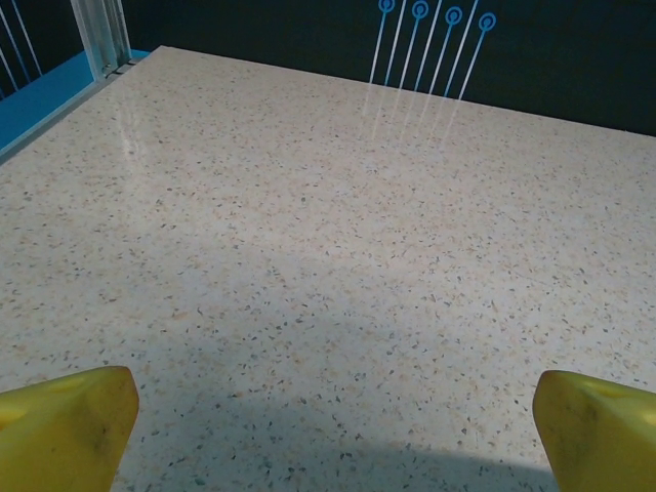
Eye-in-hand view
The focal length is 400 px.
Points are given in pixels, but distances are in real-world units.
Query: Work out how far point (446, 36) is from point (212, 195).
Result: 326 millimetres.
Query: From where the camera sits, does point (428, 438) lie nearer than point (446, 36)? (yes/no)
Result: Yes.
Query: What's the camera's distance to point (524, 303)?
Result: 258 millimetres.
Query: i need the depth for point (493, 253)
Result: 289 millimetres.
Query: What's the camera's distance to point (24, 298)?
Result: 214 millimetres.
Query: Measure point (24, 298) to point (524, 303), straight line.
Result: 296 millimetres.
